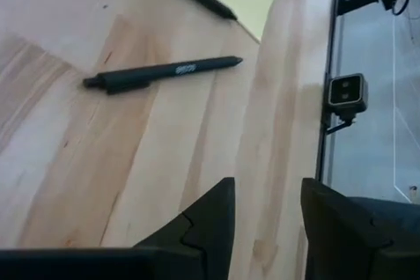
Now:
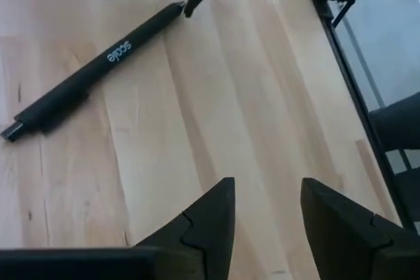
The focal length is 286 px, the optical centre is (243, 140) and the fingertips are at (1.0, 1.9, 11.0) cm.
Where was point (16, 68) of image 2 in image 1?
[115, 40]
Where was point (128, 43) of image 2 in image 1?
[194, 67]
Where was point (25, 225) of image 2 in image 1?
[59, 149]
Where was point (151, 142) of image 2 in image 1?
[168, 140]
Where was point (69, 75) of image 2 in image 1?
[144, 65]
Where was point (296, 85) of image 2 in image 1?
[281, 159]
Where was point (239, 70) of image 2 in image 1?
[250, 126]
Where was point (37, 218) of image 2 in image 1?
[69, 148]
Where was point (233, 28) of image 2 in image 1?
[262, 97]
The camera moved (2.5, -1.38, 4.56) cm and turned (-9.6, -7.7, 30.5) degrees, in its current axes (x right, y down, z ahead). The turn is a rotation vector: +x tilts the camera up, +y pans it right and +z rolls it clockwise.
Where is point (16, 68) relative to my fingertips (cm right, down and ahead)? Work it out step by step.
Same point in image 1: (115, 40)
Lens distortion: small
With the camera's turn undone = (115, 40) rotated by (9.6, 7.7, -30.5) degrees = (108, 64)
Parallax in x = 108 - 16 = 92 px
Pixels from centre = 108 - 243 = -135 px
Depth = (focal length · move right - pixels from centre · move ahead) / parallax = (286 · 2.5 - (-135) · 4.56) / 92 = (715 - (-615.6)) / 92 = 1330.6 / 92 = 14.5 cm
Right of the camera ≈ -11.7 cm
Down from the camera ≈ -3.7 cm
From the fingertips = (right, down, depth) - fingertips = (-11.7, -3.7, 14.5) - (1.0, 1.9, 11.0) = (-12.7, -5.6, 3.5) cm
If I closed now, would that point be between the fingertips? no
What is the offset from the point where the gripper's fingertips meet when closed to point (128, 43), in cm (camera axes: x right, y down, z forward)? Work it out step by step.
Same point in image 1: (194, 67)
Lens distortion: small
With the camera's turn undone = (194, 67) rotated by (9.6, 7.7, -30.5) degrees = (186, 45)
Parallax in x = 186 - 128 = 58 px
Pixels from centre = 186 - 243 = -57 px
Depth = (focal length · move right - pixels from centre · move ahead) / parallax = (286 · 2.5 - (-57) · 4.56) / 58 = (715 - (-259.92)) / 58 = 974.92 / 58 = 16.8 cm
Right of the camera = (x - centre x) · depth / focal length = (128 - 243) · 16.8 / 286 = -6.8 cm
Down from the camera = (y - centre y) · depth / focal length = (43 - 140) · 16.8 / 286 = -5.7 cm
From the fingertips = (right, down, depth) - fingertips = (-6.8, -5.7, 16.8) - (1.0, 1.9, 11.0) = (-7.8, -7.6, 5.8) cm
If I closed now, would that point be between the fingertips? no
